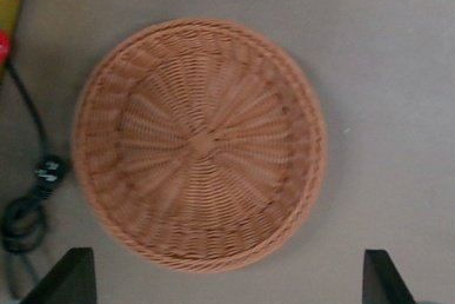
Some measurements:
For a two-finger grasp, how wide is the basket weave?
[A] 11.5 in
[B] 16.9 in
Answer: [A] 11.5 in
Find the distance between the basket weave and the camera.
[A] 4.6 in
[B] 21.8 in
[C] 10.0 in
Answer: [B] 21.8 in
